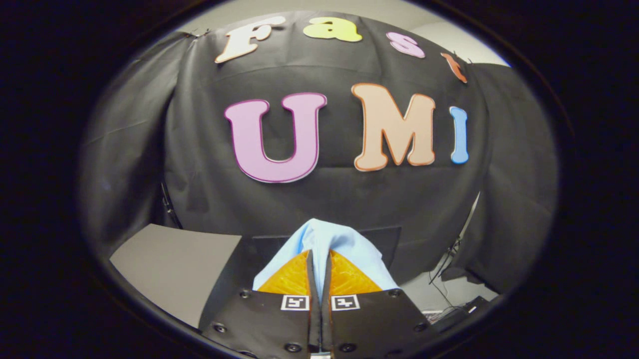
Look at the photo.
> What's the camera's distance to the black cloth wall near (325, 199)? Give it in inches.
About 19.7 in.
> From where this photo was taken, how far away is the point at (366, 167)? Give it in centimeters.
About 47.1 cm.
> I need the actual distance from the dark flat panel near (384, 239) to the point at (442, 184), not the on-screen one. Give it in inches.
About 16.3 in.
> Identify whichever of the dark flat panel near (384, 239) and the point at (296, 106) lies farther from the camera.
The point at (296, 106).
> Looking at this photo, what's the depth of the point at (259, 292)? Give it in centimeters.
About 6.1 cm.
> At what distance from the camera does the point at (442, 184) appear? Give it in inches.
About 20.7 in.
